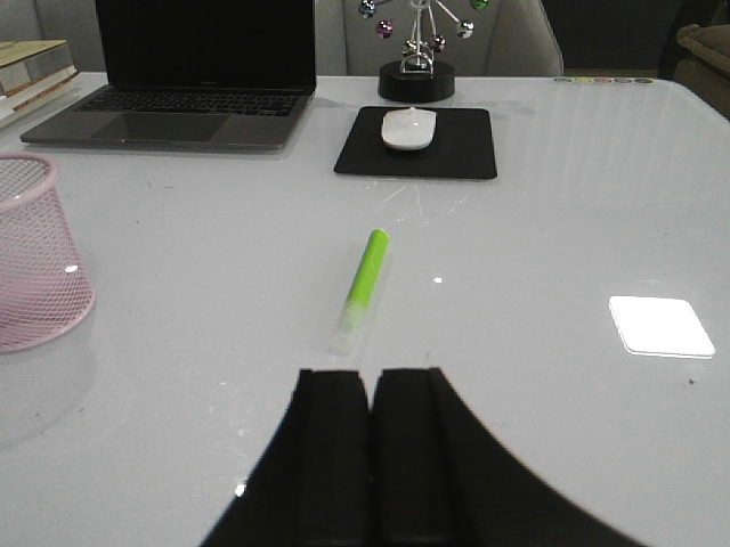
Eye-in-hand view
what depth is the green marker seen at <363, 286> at About 15.4 inches
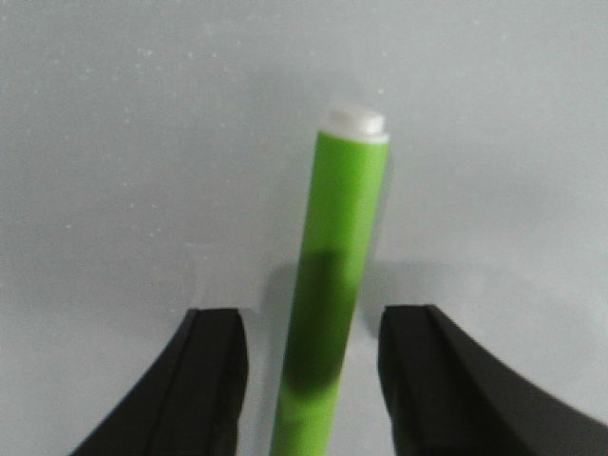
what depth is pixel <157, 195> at About 4.4 inches
